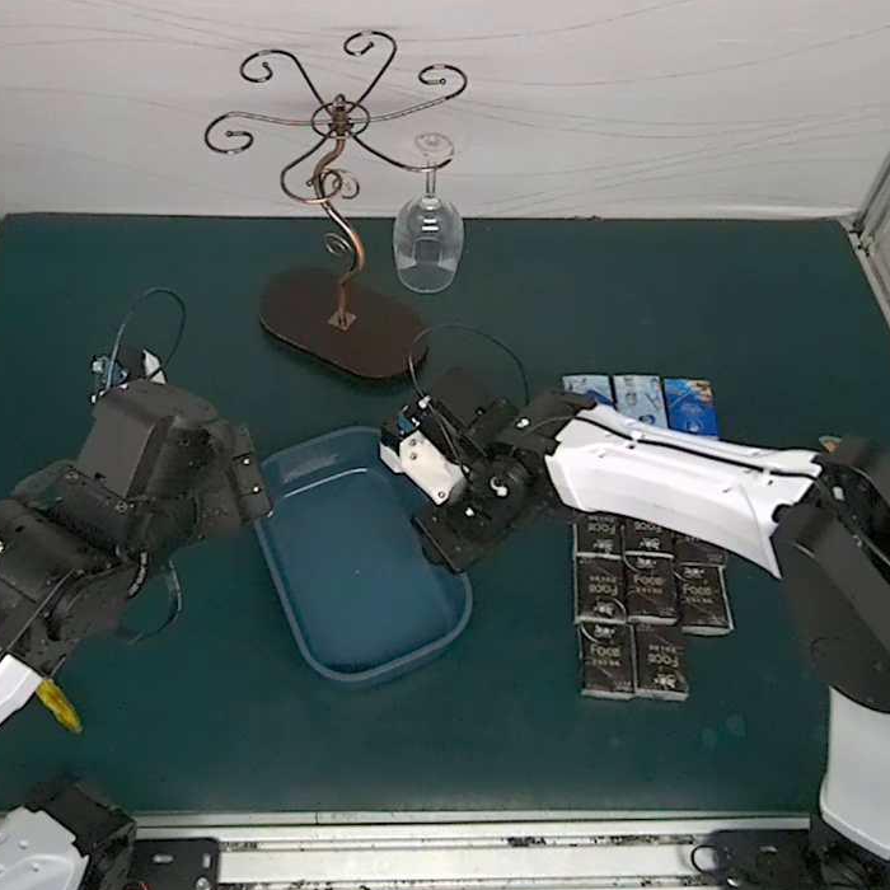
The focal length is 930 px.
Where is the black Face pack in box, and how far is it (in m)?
(607, 660), 0.853 m
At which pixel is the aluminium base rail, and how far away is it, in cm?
(504, 872), 76.8 cm
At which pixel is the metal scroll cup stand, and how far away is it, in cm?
(315, 317), 110.6 cm
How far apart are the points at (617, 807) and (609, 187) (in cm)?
73.5
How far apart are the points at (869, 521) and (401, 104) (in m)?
0.55
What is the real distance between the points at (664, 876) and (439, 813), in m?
0.19
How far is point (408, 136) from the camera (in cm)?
83.9
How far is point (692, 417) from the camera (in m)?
1.01
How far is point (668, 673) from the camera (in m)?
0.84
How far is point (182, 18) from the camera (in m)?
1.04
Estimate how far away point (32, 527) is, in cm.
50.1
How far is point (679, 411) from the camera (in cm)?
102.4
